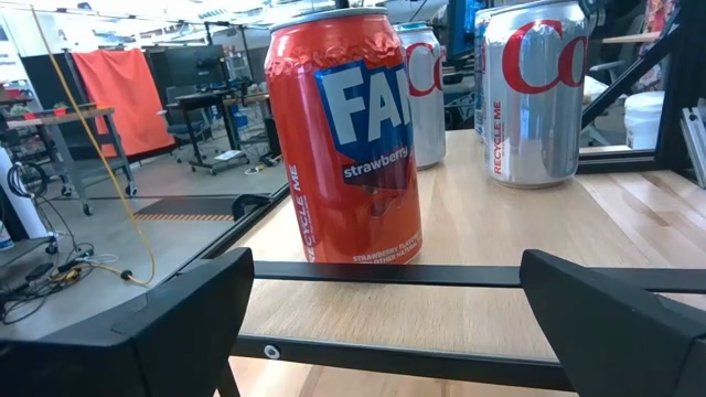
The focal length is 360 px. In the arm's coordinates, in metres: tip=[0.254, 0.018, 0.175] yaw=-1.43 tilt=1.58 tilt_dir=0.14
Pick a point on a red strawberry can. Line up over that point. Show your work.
Red strawberry can: pixel (334, 62)
Spot straight below the gripper: below the picture
Error right in the picture ≈ -0.013 m
Error up in the picture ≈ 0.081 m
Picture right, in the arm's axes = (cos(yaw), sin(yaw)) = (cos(-1.43), sin(-1.43)) = (0.140, -0.990)
Picture up, in the arm's axes = (-sin(yaw), cos(yaw)) = (0.990, 0.140)
Move = error right × picture right + error up × picture up = -0.013 × (0.140, -0.990) + 0.081 × (0.990, 0.140) = (0.078, 0.024) m
Target = tip + move = (0.254, 0.018) + (0.078, 0.024) = (0.332, 0.042) m
Distance to move = √(0.078² + 0.024²) = 0.082 m
Lined up to begin with (within 0.02 m)? 0.082 ≥ 0.02, so no
